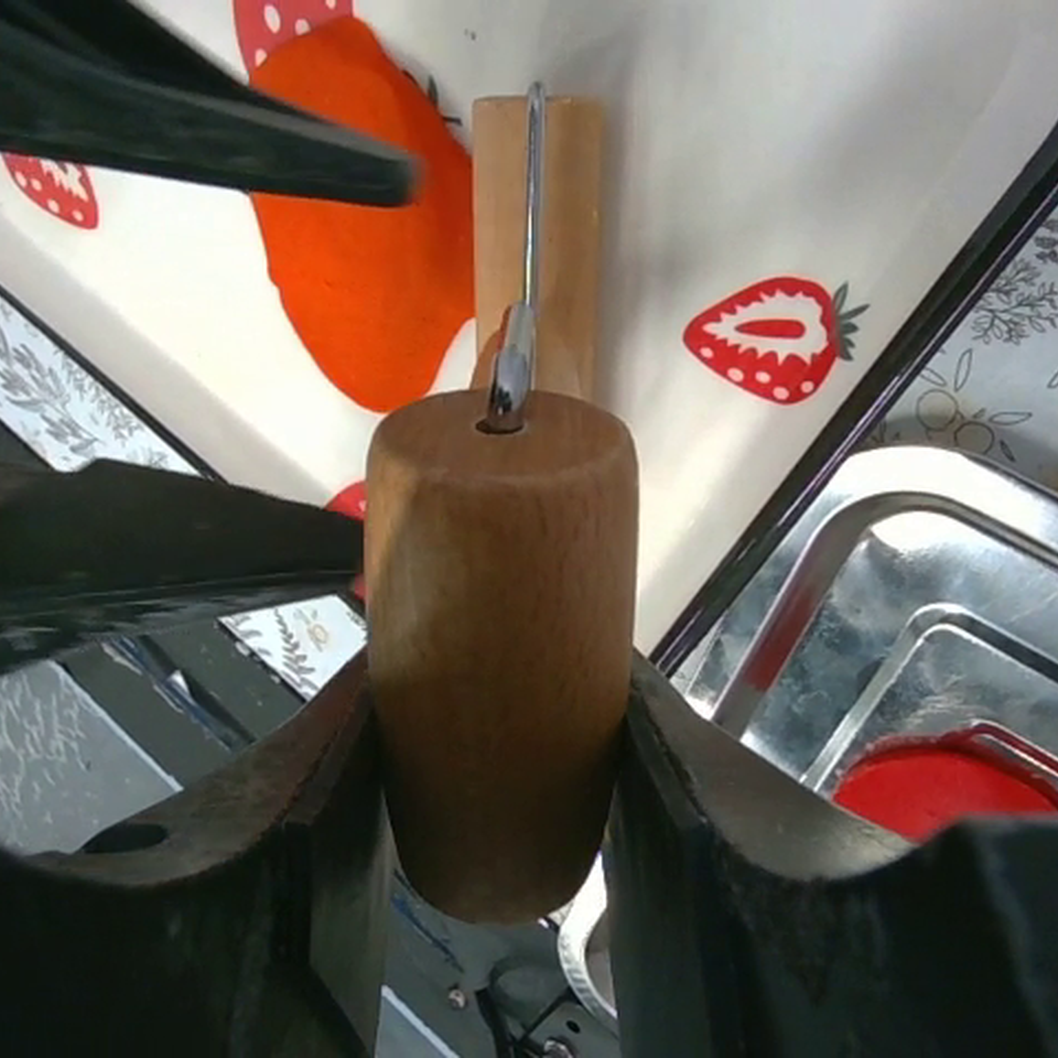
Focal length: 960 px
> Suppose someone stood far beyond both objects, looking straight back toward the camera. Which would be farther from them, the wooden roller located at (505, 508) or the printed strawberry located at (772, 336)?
the wooden roller
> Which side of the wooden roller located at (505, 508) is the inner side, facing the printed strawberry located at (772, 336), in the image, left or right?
right
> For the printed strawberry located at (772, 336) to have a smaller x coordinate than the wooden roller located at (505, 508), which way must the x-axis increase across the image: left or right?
left
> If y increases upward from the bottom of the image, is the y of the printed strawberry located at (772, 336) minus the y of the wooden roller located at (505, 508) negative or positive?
positive
